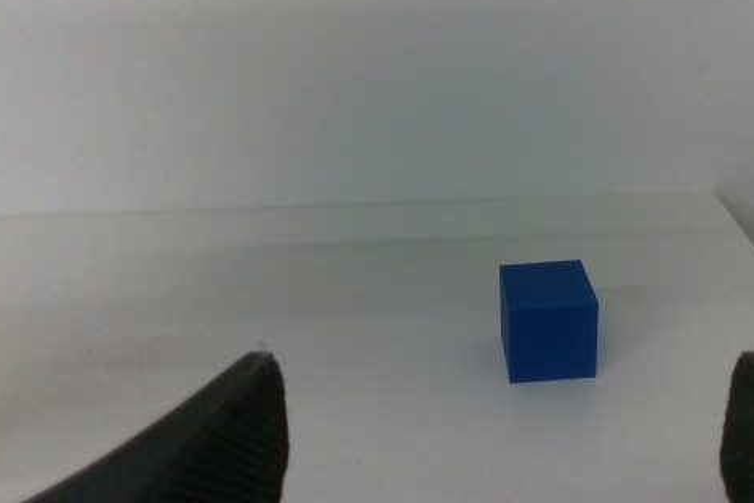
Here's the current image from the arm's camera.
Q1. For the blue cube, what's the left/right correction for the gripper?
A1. 3.8 cm to the right

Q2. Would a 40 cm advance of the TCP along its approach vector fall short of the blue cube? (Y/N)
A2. N

